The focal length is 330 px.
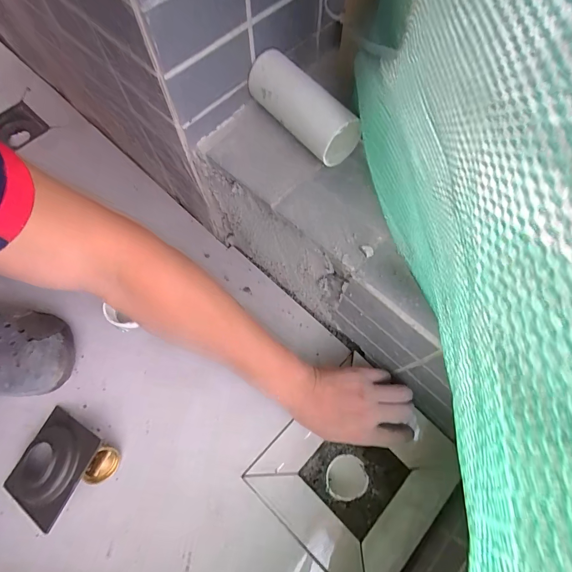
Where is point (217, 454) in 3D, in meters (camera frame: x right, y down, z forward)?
(-0.085, 0.208, 0.413)

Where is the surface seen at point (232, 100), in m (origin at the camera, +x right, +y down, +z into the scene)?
(-0.056, -0.196, 0.353)

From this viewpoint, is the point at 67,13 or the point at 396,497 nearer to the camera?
the point at 67,13

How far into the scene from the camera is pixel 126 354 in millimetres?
454

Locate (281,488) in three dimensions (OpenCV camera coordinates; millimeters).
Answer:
(-6, 244, 403)

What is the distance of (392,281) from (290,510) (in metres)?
0.30

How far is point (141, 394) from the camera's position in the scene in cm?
43.4

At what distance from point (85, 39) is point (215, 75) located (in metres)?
0.14

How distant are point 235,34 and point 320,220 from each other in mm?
182

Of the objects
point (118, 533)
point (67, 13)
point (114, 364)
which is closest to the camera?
point (67, 13)

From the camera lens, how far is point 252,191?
0.34m

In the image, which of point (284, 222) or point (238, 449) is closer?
point (284, 222)

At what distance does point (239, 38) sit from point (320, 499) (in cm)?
50.4

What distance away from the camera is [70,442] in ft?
1.28

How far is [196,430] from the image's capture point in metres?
0.42

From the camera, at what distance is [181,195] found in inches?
19.90

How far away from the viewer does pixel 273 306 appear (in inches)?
19.03

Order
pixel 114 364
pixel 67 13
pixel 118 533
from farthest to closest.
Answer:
1. pixel 114 364
2. pixel 118 533
3. pixel 67 13

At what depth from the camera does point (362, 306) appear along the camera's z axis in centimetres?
32.9

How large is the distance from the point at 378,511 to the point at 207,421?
23.3 centimetres

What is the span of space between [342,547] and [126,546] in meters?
0.25

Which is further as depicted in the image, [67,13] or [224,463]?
[224,463]

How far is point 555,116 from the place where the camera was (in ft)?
0.93
